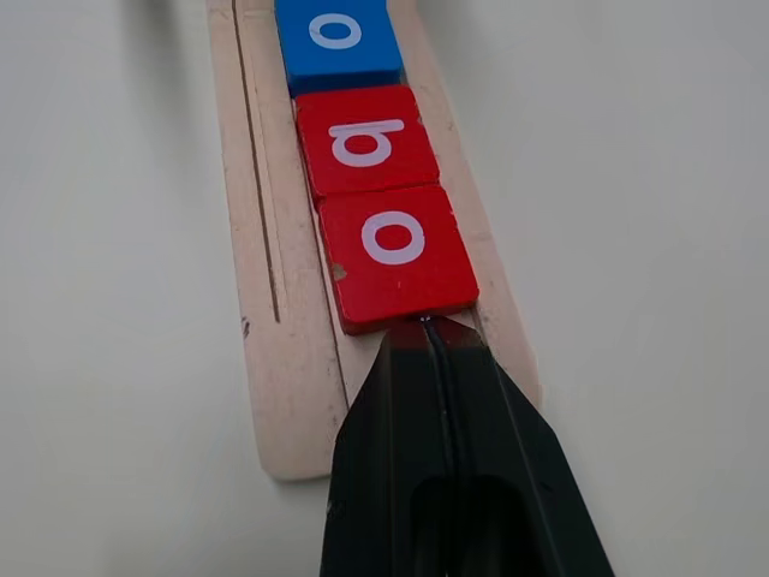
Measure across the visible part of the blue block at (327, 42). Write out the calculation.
Actual size ≈ 3.2 cm
Endpoints: (281, 49), (393, 34)
Apparent size = √((393 − 281)² + (49 − 34)²) = 113 px
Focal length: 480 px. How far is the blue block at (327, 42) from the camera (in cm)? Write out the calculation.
Distance = focal length × actual size / apparent size = 480 × 3.2 / 113 = 13.6 cm
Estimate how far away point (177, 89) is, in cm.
13.5
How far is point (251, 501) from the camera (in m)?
0.101
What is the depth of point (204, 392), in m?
0.108
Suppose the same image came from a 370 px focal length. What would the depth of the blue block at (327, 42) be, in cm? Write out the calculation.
Distance = focal length × actual size / apparent size = 370 × 3.2 / 113 = 10.5 cm
